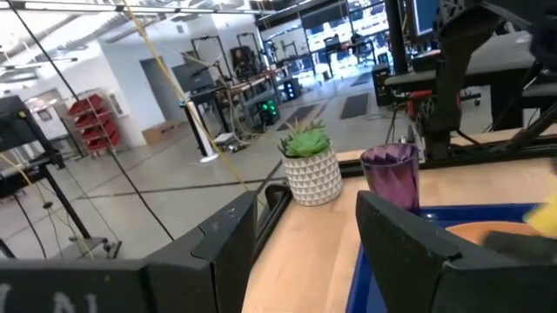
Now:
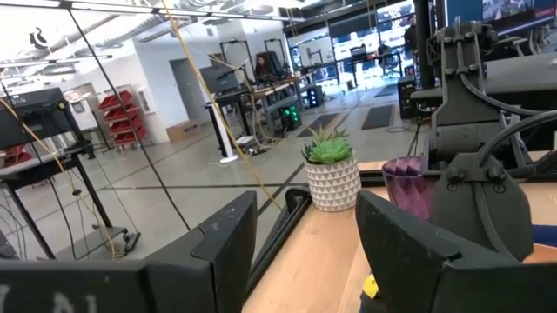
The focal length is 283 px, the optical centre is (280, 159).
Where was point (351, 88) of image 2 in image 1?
[327, 78]
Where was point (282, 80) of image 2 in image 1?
[257, 74]
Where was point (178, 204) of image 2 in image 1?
[157, 209]
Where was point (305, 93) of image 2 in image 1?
[281, 86]
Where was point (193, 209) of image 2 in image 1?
[176, 212]
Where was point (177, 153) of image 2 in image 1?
[156, 156]
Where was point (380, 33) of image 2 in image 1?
[352, 22]
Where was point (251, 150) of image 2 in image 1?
[231, 148]
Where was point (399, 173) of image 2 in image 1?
[378, 161]
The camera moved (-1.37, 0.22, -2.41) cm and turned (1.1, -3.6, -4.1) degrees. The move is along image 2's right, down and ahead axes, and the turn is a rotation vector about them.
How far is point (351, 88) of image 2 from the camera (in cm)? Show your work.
Same point in image 1: (327, 78)
Lens distortion: small
Corrected for the turn = (327, 78) rotated by (-1.1, 3.6, 4.1) degrees = (351, 87)
Parallax in y = 87 - 88 = -1 px, too small to triangulate
Estimated depth ≈ 579.6 cm
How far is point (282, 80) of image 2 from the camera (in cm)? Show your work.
Same point in image 1: (257, 74)
Lens distortion: small
Corrected for the turn = (257, 74) rotated by (-1.1, 3.6, 4.1) degrees = (281, 79)
Parallax in x = 281 - 282 = -1 px, too small to triangulate
Estimated depth ≈ 518.8 cm
